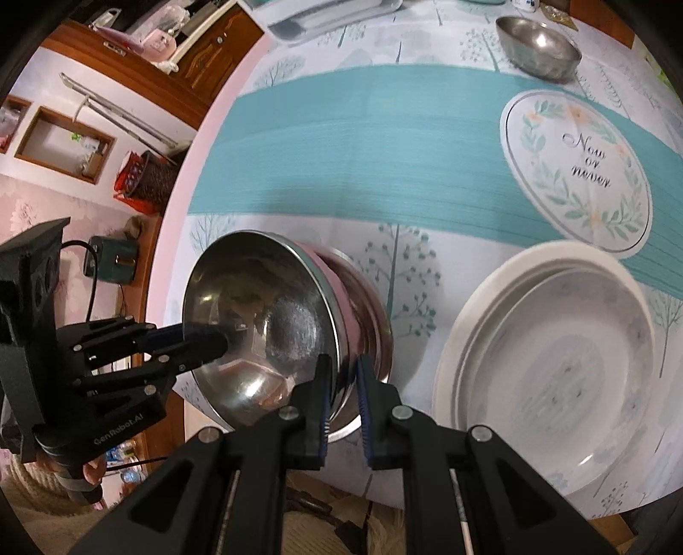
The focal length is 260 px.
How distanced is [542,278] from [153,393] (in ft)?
0.843

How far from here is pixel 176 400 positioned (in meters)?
1.263

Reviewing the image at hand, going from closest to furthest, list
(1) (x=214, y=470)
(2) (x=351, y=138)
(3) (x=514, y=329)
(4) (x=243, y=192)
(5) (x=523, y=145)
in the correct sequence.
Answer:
(1) (x=214, y=470)
(3) (x=514, y=329)
(5) (x=523, y=145)
(2) (x=351, y=138)
(4) (x=243, y=192)

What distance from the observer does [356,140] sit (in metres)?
0.235

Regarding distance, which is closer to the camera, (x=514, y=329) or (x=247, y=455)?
(x=247, y=455)

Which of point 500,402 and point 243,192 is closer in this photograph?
point 500,402

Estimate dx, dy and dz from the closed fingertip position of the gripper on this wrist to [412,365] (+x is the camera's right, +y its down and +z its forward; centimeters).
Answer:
(5.4, 2.0, 6.7)

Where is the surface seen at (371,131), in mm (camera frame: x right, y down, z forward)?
(30, -167, 230)

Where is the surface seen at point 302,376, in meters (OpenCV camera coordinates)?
(-0.025, 0.051, 0.155)

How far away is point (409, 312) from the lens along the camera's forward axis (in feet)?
0.663

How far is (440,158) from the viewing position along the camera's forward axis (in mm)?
203

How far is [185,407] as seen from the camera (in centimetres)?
131.5

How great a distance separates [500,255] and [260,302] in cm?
18.5

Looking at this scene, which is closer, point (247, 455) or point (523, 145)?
point (247, 455)

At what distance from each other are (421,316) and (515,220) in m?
0.115

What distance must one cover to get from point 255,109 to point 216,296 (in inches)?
12.29

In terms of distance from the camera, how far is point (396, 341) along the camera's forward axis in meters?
0.203

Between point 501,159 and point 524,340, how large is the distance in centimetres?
15.9

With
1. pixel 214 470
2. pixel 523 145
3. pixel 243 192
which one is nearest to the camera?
pixel 214 470

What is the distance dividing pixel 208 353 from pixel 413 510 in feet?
0.495

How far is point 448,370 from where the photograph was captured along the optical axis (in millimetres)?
168

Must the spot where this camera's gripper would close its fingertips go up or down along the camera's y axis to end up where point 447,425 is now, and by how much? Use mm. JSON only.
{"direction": "down", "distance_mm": 60}

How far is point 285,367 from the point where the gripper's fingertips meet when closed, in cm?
5.1

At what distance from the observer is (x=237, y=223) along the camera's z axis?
27.9 cm

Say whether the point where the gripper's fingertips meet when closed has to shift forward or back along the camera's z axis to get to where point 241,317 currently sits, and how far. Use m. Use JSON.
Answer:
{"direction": "forward", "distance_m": 0.042}

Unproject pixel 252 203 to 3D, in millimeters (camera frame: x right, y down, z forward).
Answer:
(-103, -104, 274)

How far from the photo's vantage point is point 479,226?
0.187m
